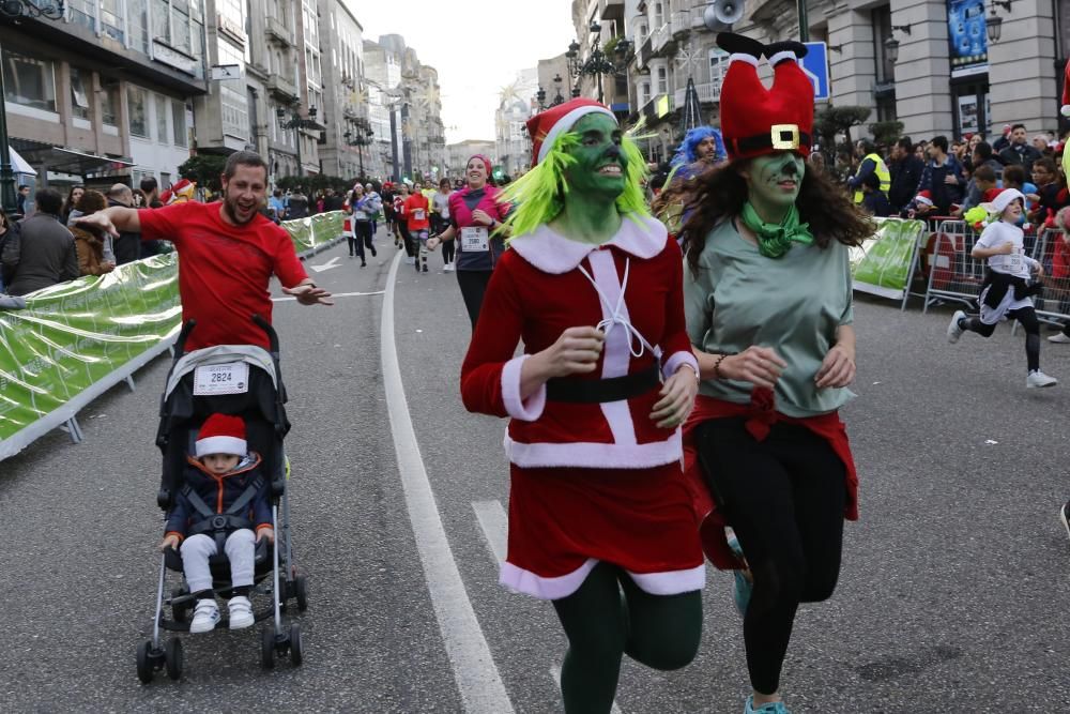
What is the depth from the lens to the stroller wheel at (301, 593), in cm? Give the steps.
Edge pixels: (300, 574), (302, 611)
True span across the view ≈ 15.3 cm
Span in pixels = sqrt((302 - 300)^2 + (611 - 574)^2) = 37 px
Focal length ≈ 1140 px
Distance from the camera = focal length * true span / span in pixels = 1140 * 15.3 / 37 = 471.4 cm
